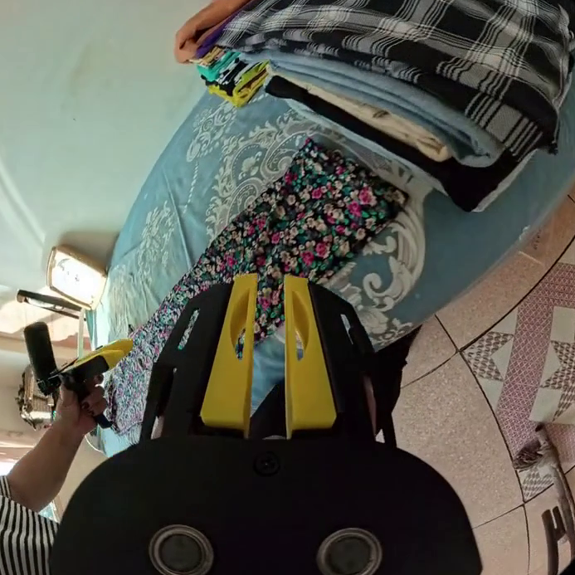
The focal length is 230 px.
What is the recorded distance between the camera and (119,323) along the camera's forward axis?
2.402 ft

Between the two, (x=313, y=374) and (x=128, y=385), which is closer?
(x=313, y=374)

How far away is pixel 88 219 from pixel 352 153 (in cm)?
102.7

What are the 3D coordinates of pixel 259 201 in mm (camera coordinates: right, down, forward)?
(-43, -135, 347)

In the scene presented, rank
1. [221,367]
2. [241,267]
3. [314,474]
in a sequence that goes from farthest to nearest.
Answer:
1. [241,267]
2. [221,367]
3. [314,474]

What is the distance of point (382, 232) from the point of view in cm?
24.3

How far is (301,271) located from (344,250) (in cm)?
6.0

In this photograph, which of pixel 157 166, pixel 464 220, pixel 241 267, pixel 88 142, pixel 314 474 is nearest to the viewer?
pixel 314 474

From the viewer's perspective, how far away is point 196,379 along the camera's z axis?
6.6 centimetres

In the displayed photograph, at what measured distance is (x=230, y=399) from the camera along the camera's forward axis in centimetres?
6.3

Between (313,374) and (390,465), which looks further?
(313,374)

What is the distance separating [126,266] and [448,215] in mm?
975

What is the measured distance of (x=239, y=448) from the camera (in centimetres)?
4.7

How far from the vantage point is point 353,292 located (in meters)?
0.26

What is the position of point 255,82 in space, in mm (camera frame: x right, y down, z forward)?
(-63, -471, 409)

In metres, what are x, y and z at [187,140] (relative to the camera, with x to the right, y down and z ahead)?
(-0.309, -0.464, 0.604)

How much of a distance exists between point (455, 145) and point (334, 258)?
17.1cm

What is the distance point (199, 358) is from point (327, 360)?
43 mm

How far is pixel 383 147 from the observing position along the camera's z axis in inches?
8.40

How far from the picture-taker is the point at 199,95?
24.43 inches

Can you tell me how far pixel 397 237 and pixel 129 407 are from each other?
80.8 centimetres

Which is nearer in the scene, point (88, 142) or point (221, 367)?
point (221, 367)

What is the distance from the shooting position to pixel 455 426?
0.61 metres
